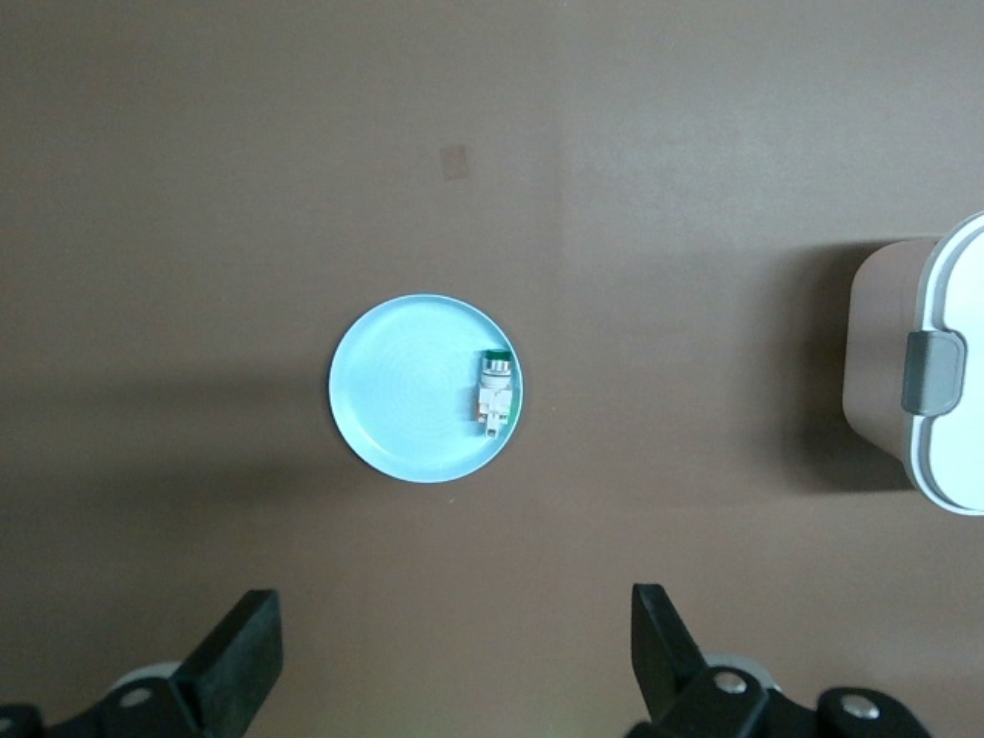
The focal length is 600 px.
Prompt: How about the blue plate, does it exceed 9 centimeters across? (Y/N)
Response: Y

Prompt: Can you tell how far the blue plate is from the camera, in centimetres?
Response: Estimated at 58.0 centimeters.

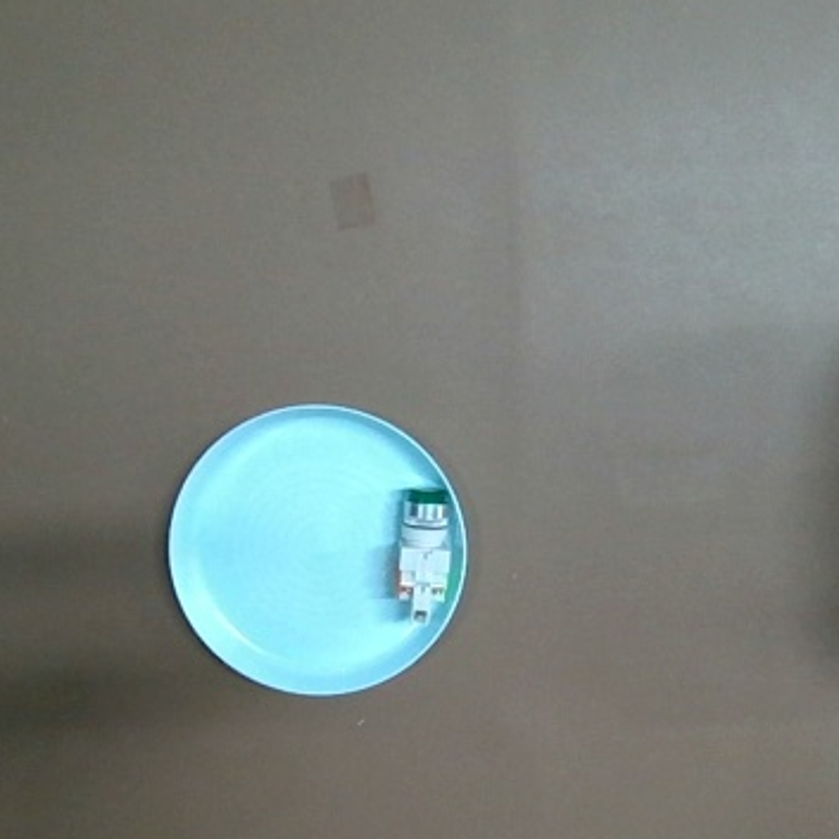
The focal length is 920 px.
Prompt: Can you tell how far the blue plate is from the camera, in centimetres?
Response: Estimated at 58.1 centimeters.

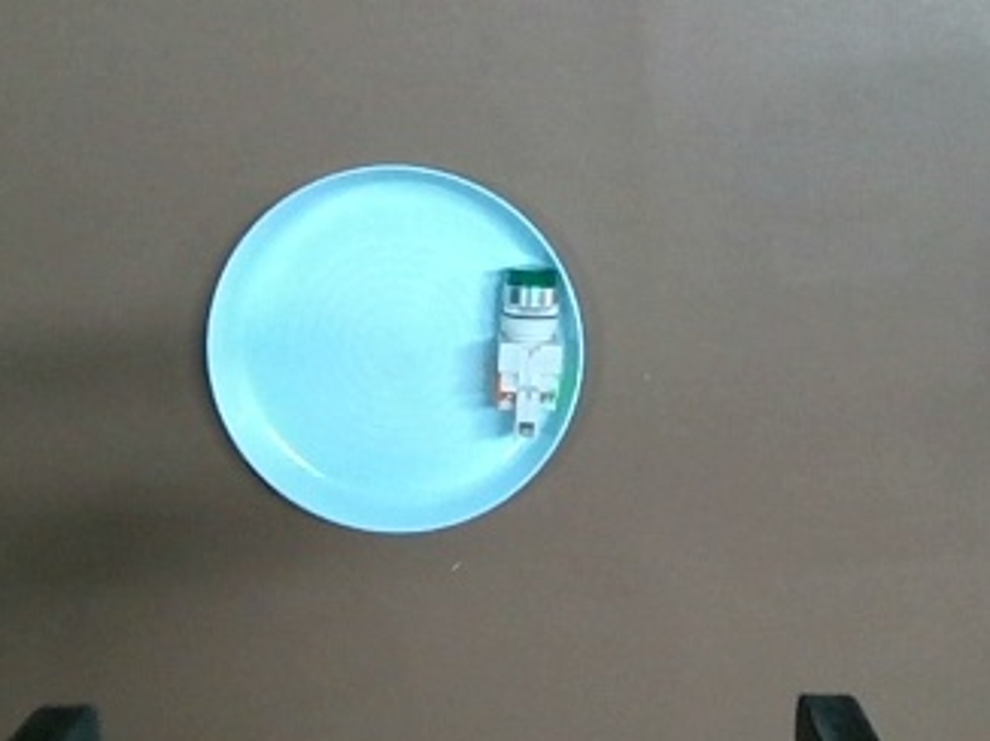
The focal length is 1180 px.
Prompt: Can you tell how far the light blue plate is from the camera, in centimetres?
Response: Estimated at 58.9 centimeters.

